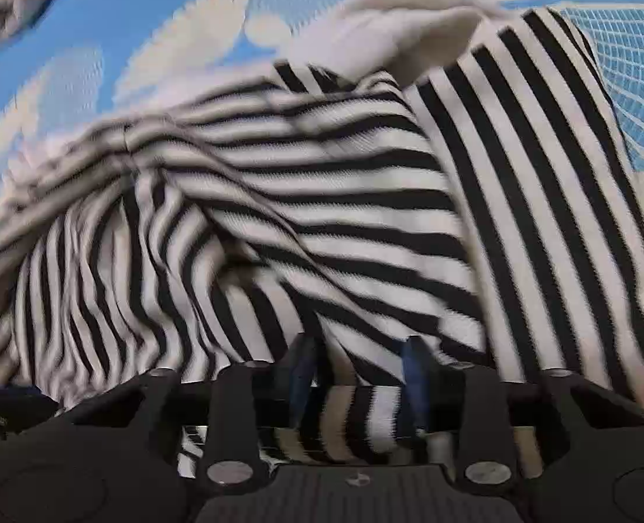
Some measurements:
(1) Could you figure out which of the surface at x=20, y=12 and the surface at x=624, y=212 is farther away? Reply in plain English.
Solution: The surface at x=20, y=12 is the farther one.
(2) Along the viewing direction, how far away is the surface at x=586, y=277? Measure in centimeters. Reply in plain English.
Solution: The camera is 15.7 centimeters from the surface at x=586, y=277.
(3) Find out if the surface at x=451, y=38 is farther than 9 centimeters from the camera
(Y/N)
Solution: Y
